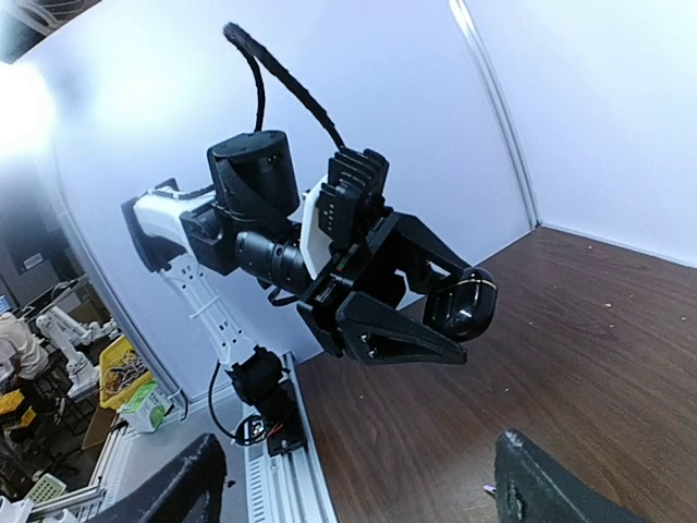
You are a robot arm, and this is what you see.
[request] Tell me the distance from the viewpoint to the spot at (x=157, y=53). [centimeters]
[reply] 60.1 centimeters
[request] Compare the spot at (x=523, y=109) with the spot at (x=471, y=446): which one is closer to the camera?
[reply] the spot at (x=471, y=446)
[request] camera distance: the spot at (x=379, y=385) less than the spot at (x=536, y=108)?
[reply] yep
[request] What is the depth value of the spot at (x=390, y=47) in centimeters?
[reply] 73.3 centimeters
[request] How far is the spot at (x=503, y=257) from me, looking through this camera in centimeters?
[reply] 81.6 centimeters
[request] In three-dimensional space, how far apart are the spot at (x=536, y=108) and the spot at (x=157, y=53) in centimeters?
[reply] 83.2 centimeters
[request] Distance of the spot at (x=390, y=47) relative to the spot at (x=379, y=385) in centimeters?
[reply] 70.2 centimeters
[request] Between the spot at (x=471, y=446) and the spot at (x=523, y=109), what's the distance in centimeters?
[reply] 73.9 centimeters
